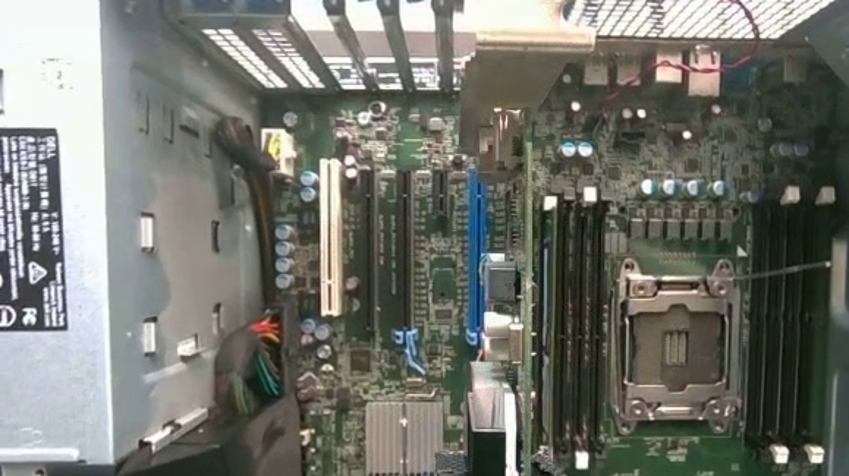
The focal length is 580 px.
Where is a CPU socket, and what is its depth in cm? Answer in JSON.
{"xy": [676, 333], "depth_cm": 33.5}
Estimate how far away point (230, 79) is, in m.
0.28
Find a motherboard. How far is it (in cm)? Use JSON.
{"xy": [663, 262], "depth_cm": 33.3}
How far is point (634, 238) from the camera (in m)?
0.33
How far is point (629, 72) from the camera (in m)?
0.31
